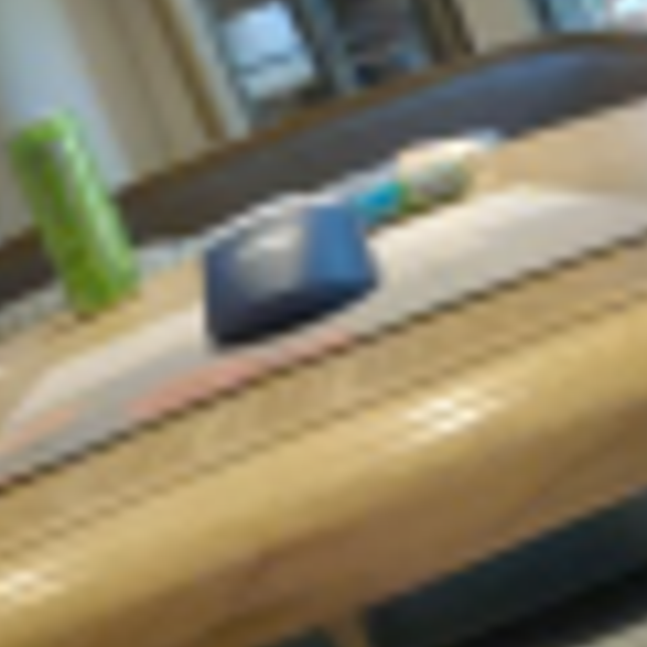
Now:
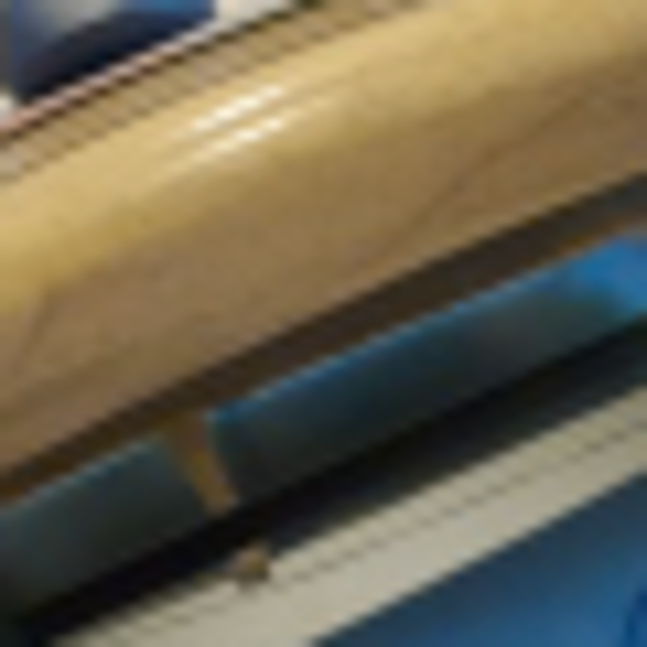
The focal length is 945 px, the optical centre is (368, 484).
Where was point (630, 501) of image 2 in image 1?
out of view
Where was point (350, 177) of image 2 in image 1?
[479, 480]
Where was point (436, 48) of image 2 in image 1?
[543, 385]
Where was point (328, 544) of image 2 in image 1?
out of view
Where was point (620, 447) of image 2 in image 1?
out of view
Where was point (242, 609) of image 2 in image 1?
out of view
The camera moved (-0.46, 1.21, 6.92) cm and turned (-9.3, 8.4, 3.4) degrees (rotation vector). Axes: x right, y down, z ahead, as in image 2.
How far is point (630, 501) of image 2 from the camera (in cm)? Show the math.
Same point in image 1: out of view, so can't triangulate
Estimated depth: about 115.8 cm
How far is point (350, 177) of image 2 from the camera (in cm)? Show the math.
Same point in image 1: (479, 480)
Lens distortion: too large to triangulate
Estimated depth: about 14.3 cm
